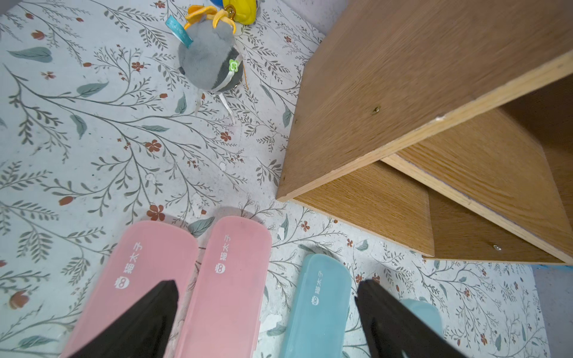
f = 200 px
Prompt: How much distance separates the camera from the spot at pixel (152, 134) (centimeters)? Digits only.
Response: 24.2

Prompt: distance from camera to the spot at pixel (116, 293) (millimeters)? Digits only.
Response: 174

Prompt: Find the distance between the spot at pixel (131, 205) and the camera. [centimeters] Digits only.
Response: 21.4

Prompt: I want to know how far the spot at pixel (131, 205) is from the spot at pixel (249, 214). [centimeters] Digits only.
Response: 13.0

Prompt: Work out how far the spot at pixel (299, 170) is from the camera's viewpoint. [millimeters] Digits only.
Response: 244

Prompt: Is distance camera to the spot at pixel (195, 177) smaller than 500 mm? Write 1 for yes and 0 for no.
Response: 1

